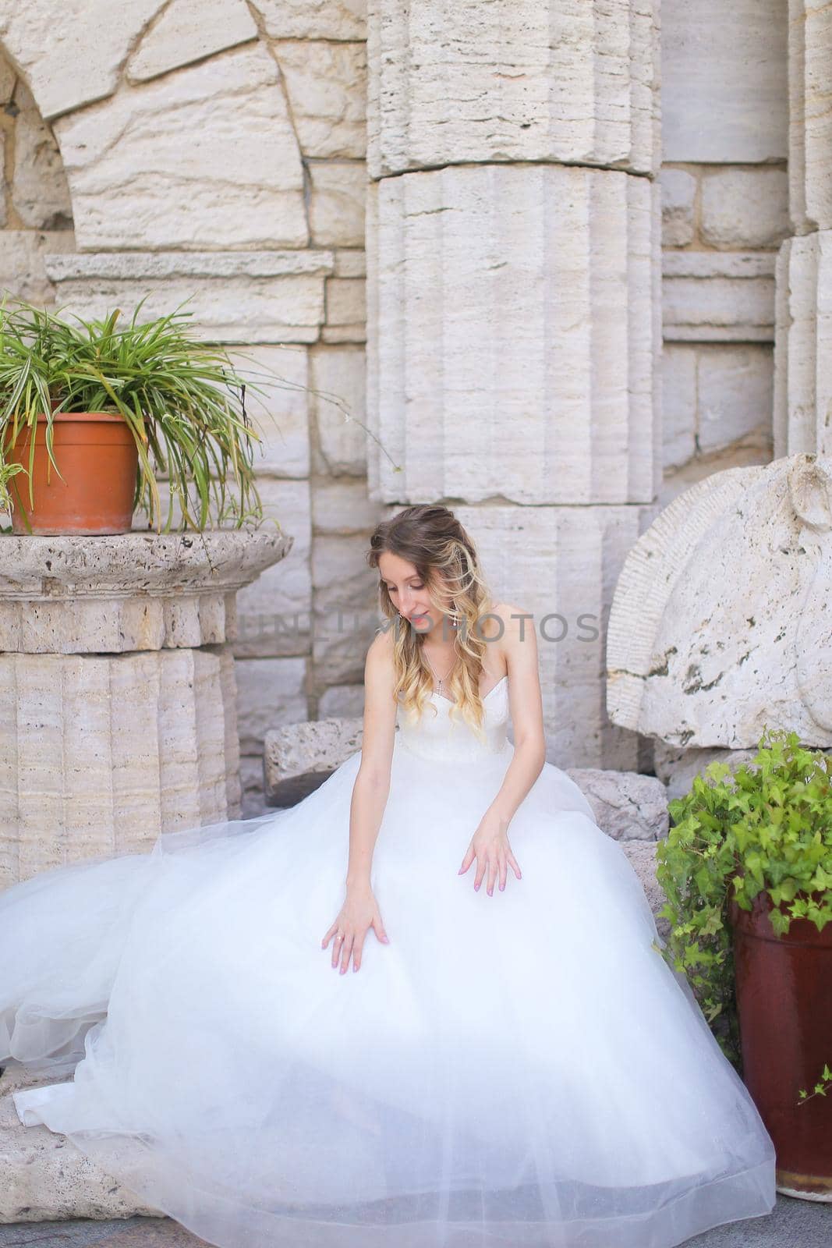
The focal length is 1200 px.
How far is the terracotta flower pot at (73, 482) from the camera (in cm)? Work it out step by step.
Endpoints: (7, 457), (138, 457)
Physical size ≈ 31.7 cm
Size in the image = 138 - 7 = 131 px
Distance from the camera = focal length × physical size / size in the image = 1200 × 31.7 / 131 = 290.4 cm
